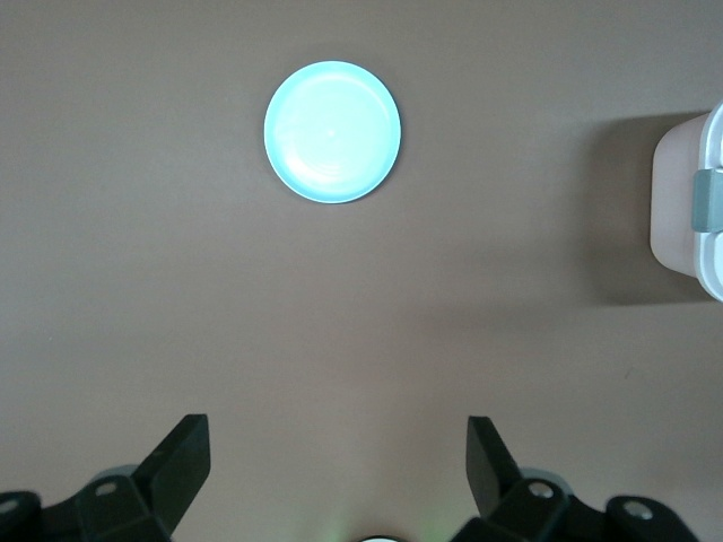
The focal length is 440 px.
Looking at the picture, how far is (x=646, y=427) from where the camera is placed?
65.2cm

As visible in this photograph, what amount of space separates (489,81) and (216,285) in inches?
18.90

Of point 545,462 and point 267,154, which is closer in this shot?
point 267,154

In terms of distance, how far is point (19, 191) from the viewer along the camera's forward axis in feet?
2.11

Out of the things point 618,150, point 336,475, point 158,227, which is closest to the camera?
point 618,150

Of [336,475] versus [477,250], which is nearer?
[477,250]

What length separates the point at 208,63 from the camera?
600 mm

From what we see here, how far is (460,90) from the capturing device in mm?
589

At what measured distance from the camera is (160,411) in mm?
689

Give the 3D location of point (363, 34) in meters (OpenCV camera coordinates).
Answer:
(-0.003, -0.324, 0.584)

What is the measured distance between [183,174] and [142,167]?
2.39 inches

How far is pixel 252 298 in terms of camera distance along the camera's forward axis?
0.65 meters

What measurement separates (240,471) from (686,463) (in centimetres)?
68.9

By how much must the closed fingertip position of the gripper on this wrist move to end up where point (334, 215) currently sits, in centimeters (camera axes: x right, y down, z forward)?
(-3.3, -14.9, 46.0)

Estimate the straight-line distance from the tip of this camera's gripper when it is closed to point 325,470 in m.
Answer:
0.58

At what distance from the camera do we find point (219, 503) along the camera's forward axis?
0.71 metres

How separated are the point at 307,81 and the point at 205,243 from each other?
10.66 inches

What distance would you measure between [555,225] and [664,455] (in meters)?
0.40

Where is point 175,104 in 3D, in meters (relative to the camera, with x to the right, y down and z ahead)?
(-0.266, -0.241, 0.611)

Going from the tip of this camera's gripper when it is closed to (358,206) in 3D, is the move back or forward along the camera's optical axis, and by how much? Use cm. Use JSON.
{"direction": "forward", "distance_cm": 45.6}

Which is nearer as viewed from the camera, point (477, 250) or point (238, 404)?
point (477, 250)

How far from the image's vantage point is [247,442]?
0.69m

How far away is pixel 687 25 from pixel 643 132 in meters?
0.14

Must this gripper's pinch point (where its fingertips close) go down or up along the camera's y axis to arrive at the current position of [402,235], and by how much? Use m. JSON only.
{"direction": "up", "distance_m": 0.120}

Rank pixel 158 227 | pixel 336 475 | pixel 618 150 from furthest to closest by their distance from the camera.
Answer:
pixel 336 475, pixel 158 227, pixel 618 150

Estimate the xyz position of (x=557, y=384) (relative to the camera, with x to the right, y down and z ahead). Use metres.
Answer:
(0.286, 0.162, 0.648)

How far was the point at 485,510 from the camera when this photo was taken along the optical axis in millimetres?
128
